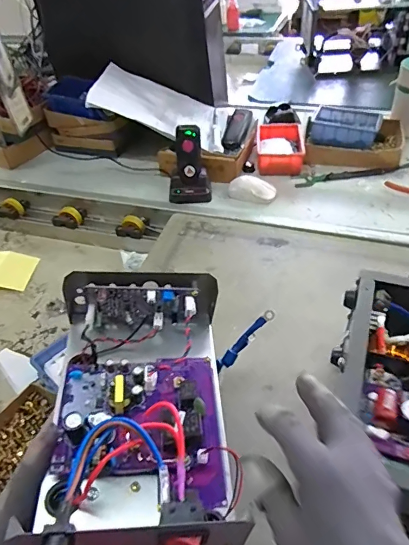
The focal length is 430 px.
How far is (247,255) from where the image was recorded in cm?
72.5

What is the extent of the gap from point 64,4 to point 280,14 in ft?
3.813

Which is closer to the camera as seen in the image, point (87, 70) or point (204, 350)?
point (204, 350)

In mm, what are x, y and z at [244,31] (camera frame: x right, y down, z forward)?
(158, -939, 1653)

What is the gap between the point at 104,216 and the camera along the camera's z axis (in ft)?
2.919

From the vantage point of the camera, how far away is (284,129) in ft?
3.173

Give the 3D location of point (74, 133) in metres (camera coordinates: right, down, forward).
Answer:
(-0.296, -0.316, 0.963)

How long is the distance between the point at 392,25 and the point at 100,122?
923mm

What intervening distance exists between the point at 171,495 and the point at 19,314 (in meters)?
0.582

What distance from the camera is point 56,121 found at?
0.961 metres

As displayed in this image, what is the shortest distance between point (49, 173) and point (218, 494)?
81.1 cm

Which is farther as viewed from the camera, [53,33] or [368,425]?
[53,33]

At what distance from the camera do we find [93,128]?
0.939 meters

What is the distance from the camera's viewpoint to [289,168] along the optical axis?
0.874m

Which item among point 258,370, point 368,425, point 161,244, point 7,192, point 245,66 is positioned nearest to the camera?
point 368,425

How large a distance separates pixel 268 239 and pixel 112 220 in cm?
33.5

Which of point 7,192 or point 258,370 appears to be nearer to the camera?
point 258,370

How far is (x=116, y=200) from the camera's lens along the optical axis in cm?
89.5

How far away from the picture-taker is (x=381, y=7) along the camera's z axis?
1205 millimetres

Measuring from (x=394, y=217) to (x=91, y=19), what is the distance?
2.624ft

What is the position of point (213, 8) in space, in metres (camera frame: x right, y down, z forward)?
(0.021, -0.585, 0.941)

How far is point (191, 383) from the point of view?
37.4 cm

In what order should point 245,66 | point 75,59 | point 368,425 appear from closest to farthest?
point 368,425, point 75,59, point 245,66
